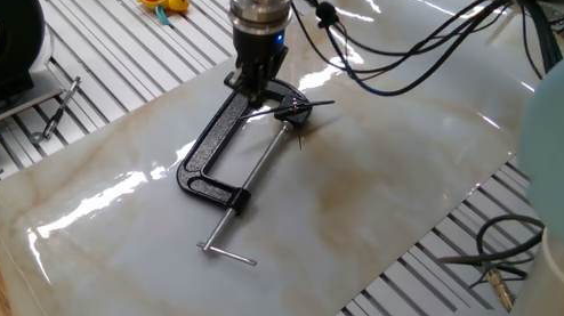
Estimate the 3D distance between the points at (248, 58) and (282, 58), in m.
0.090
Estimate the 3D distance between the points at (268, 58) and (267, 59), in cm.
0.3
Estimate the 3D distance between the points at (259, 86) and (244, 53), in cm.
8.2
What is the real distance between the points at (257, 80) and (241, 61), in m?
0.046
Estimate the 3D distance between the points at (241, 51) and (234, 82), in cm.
4.4
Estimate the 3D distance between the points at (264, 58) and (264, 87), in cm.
5.7
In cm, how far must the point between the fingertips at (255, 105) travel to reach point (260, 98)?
2.3
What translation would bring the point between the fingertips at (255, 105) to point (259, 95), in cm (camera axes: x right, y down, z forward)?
0.7, -1.3, -3.0
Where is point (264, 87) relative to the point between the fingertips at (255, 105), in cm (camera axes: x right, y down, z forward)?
1.4, -2.5, -3.5
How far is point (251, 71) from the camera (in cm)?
76.4
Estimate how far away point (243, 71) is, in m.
0.754
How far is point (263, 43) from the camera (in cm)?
71.7
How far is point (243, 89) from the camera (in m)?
0.770
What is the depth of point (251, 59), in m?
0.748
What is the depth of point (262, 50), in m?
0.725
